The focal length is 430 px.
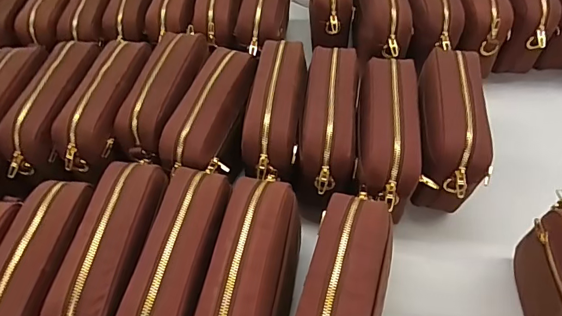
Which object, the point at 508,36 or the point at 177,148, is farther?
the point at 508,36

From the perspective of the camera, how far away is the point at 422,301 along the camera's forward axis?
493 mm

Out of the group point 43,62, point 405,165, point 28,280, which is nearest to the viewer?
point 28,280

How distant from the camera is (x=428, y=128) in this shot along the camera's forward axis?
0.487m

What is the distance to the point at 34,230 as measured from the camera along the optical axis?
0.405m

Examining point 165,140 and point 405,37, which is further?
point 405,37

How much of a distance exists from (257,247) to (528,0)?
0.516m

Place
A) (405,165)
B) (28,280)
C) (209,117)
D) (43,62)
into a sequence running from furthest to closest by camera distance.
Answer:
(43,62) > (209,117) > (405,165) > (28,280)

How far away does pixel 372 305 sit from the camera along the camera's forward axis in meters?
0.372

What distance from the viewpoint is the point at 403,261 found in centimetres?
51.7

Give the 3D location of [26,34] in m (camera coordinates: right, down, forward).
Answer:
(-0.374, -0.182, 0.631)

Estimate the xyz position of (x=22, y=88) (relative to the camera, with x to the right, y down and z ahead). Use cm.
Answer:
(-32.3, -8.7, 53.4)

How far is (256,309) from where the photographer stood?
35.6cm

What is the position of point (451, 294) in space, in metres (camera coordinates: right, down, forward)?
(0.195, 0.156, 0.490)

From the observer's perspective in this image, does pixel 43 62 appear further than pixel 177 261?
Yes

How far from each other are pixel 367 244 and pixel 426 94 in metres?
0.236

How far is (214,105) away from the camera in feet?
1.640

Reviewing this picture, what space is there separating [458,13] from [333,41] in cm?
17.9

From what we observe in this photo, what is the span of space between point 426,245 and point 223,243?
0.267m

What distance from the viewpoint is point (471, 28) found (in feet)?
1.956

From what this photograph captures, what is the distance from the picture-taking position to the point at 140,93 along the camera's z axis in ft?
1.677

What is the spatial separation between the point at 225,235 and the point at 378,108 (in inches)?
8.76

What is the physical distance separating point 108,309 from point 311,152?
24.7 centimetres
